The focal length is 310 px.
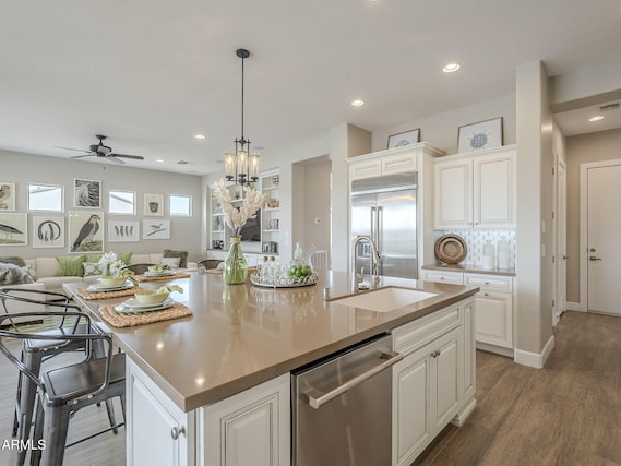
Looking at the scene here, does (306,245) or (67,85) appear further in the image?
(306,245)

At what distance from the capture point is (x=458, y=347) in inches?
76.8

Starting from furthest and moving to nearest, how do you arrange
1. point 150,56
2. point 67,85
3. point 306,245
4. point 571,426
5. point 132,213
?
point 132,213 → point 306,245 → point 67,85 → point 150,56 → point 571,426

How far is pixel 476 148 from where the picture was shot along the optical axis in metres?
3.82

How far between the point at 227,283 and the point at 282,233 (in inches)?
151

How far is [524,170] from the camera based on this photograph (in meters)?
3.04

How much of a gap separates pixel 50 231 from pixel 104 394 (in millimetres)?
6758

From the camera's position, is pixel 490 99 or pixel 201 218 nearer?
pixel 490 99

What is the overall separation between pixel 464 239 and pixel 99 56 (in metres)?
4.35

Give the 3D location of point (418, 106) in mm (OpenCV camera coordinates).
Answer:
(1375, -1608, 3967)

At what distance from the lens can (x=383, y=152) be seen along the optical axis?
4130mm

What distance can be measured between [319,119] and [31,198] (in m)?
5.98

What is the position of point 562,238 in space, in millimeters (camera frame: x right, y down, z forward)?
(3858, 83, 4732)

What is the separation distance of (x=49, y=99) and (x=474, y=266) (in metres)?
5.42

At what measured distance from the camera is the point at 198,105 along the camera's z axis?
3.93m

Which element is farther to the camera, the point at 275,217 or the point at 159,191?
the point at 159,191

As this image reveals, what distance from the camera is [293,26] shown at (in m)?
2.42

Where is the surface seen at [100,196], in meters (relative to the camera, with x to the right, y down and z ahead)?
(-4.62, -0.80, 7.05)

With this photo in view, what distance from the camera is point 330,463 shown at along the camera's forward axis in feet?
3.65

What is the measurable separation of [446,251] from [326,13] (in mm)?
3003

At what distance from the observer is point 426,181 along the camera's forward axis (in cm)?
385

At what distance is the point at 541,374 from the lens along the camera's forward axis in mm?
2818

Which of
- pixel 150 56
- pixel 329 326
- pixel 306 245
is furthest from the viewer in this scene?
pixel 306 245
